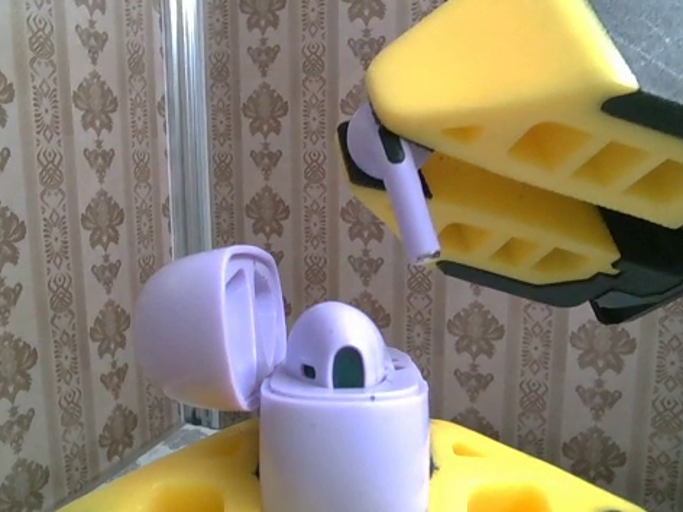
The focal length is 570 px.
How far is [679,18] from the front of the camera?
0.305 ft

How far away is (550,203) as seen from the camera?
12.0cm

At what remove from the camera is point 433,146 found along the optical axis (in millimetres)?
95

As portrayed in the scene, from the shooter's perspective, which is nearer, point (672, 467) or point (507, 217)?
point (507, 217)

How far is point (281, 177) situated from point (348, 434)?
708mm

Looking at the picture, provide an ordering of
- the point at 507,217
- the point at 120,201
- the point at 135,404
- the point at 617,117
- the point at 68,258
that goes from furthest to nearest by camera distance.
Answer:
the point at 135,404 > the point at 120,201 > the point at 68,258 > the point at 507,217 > the point at 617,117

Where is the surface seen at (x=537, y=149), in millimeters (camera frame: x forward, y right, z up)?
(97, 34, 18)

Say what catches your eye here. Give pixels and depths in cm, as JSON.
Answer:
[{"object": "lilac stemmed earbud", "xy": [394, 181], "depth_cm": 9.4}, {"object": "rounded lilac plastic charging case", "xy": [343, 470], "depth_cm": 5.8}]

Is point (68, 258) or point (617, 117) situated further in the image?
point (68, 258)

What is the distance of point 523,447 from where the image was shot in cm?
68.7

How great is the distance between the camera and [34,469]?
594 mm

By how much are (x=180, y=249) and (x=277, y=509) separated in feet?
2.515

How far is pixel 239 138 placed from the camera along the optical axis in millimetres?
764

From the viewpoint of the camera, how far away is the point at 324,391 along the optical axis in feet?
0.199

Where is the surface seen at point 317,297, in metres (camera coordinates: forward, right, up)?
(0.759, -0.032, -0.055)

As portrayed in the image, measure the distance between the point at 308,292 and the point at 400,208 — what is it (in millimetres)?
673

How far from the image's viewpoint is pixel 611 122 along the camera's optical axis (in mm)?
86

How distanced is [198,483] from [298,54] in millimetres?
707
